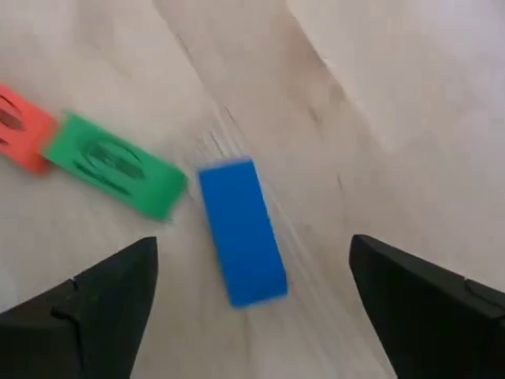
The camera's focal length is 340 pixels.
**If the box drawn around the blue eraser at [247, 253] is expanded until it covers the red eraser at [6, 121] too, which vertical edge of the box stays where it was, the right or left one?
A) right
B) left**
A

**Is a leftward move in the image the correct choice for getting from the blue eraser at [247, 253] to the red eraser at [6, 121]?
A) no
B) yes**
B

